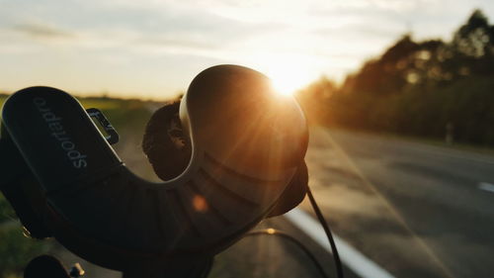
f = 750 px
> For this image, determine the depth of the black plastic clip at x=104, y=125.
about 0.494 m
